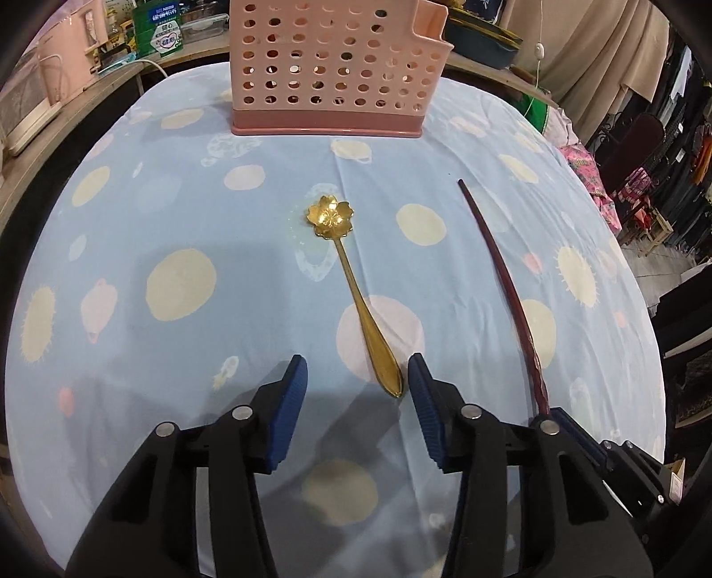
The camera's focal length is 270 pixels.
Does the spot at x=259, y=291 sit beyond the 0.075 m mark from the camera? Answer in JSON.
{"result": true}
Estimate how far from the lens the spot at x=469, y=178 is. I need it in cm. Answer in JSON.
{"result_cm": 21.1}
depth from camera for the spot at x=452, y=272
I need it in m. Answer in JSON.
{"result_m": 0.161}
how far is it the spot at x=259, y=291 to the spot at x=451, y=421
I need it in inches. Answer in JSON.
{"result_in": 4.3}
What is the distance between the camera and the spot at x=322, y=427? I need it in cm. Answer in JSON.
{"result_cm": 11.2}
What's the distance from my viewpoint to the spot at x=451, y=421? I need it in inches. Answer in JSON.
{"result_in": 2.9}
